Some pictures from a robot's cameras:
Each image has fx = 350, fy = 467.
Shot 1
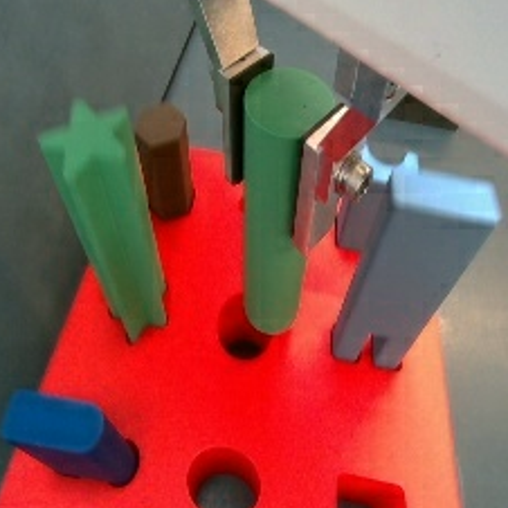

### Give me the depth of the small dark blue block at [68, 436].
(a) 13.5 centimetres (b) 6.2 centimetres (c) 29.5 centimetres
(a)

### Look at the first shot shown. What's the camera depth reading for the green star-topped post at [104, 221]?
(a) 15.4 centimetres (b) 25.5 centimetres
(a)

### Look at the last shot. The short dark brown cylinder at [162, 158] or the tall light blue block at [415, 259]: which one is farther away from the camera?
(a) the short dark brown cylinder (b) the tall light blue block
(a)

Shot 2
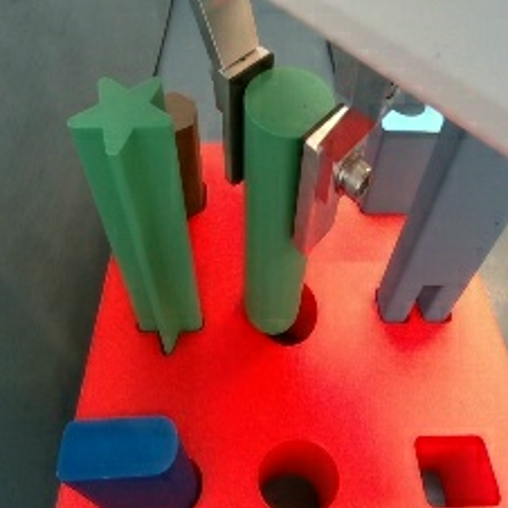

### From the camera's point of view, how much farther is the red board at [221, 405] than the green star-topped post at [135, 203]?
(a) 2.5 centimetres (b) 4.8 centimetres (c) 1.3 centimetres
(b)

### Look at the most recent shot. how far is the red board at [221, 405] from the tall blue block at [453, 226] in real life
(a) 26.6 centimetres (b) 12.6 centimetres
(b)

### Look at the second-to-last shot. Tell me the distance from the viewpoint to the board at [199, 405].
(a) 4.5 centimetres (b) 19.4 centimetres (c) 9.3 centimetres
(b)

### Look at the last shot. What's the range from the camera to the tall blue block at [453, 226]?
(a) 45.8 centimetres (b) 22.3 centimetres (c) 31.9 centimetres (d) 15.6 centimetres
(d)

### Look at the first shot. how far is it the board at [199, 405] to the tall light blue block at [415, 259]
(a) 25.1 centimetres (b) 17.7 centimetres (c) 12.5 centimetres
(c)

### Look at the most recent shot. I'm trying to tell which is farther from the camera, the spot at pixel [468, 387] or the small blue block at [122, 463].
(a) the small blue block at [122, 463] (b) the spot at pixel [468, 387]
(b)

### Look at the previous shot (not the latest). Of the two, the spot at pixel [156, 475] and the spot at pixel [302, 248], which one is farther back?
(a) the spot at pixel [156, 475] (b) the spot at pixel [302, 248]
(a)

